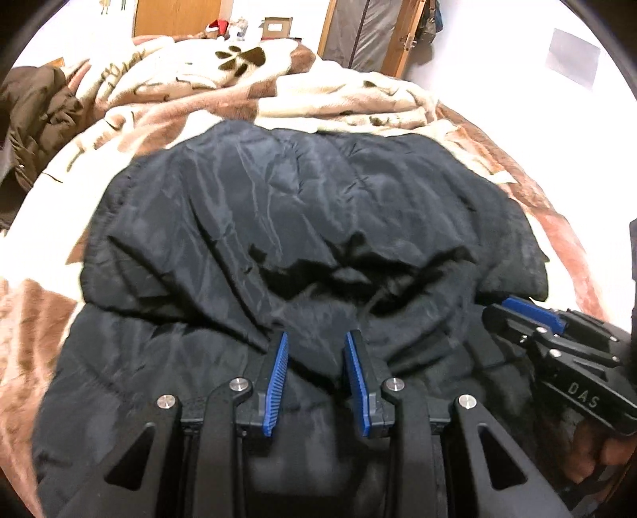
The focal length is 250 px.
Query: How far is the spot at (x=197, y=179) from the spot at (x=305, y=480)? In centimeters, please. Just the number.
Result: 19.1
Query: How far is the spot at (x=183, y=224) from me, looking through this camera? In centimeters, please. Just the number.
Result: 13.4
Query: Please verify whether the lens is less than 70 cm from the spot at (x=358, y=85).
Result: yes
